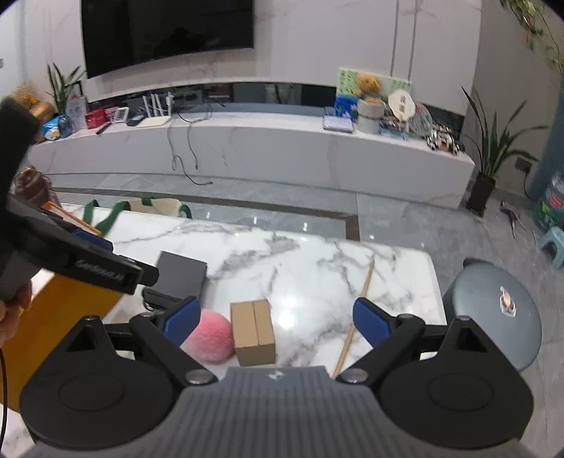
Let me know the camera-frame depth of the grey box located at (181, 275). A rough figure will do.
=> about 340 mm
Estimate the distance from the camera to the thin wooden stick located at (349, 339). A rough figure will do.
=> about 313 mm
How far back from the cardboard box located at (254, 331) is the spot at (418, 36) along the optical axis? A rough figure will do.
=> about 638 mm
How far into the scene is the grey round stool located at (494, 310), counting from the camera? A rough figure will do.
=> about 326 mm
